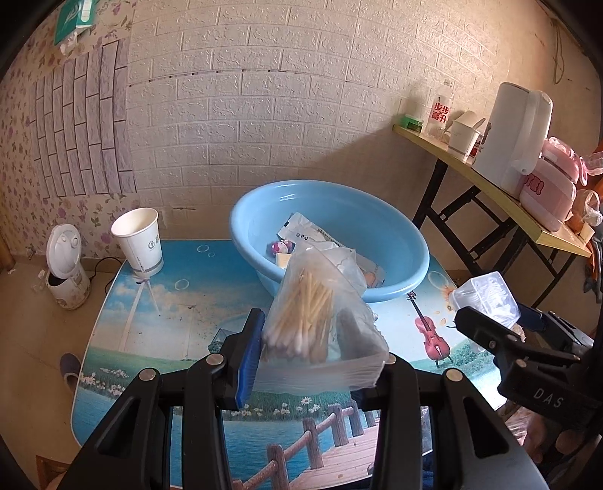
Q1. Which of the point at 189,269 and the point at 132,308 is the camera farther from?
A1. My answer is the point at 189,269.

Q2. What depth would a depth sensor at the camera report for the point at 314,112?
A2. Roughly 61.0 centimetres.

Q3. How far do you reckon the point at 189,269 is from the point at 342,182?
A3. Roughly 62.5 centimetres.

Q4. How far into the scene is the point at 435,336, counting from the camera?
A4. About 28.3 centimetres.

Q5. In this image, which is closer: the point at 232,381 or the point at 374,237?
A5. The point at 232,381 is nearer.

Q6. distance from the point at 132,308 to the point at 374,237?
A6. Around 38.6 centimetres.

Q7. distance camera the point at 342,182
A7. Its depth is about 78.3 centimetres.

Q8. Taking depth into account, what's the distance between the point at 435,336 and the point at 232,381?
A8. About 31.5 centimetres apart.

